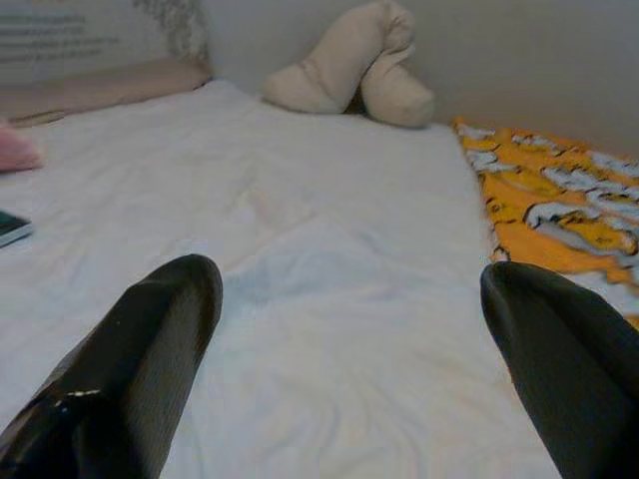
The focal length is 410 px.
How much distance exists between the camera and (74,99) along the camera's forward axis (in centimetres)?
84.9

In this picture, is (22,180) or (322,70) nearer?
(22,180)

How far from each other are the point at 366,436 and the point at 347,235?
10.17 inches

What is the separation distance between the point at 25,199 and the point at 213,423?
395 mm

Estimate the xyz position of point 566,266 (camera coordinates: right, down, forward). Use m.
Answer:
(0.299, 0.035, 0.487)

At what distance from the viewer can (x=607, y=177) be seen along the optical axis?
876 mm

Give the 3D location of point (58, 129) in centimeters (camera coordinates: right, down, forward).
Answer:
(-49.3, -20.6, 77.1)

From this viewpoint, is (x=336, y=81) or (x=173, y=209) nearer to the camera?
(x=173, y=209)

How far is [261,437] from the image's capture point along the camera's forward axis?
0.851ft

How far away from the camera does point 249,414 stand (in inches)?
10.69

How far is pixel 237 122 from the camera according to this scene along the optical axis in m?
0.916

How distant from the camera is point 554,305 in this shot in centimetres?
7.4

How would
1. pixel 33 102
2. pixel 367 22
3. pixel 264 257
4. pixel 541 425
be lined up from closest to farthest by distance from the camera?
1. pixel 541 425
2. pixel 264 257
3. pixel 33 102
4. pixel 367 22

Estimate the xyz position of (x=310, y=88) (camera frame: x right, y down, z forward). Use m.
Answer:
(-0.021, -0.398, 1.083)

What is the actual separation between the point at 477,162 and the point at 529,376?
2.766 ft

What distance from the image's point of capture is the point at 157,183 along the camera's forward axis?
574mm

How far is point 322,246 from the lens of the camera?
1.486 feet

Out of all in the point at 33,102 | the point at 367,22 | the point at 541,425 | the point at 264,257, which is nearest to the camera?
the point at 541,425

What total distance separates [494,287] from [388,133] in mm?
943

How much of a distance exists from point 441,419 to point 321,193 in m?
0.389

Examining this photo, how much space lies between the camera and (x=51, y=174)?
556 millimetres

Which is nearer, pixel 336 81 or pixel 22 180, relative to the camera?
pixel 22 180

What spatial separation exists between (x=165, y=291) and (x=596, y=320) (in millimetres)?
76
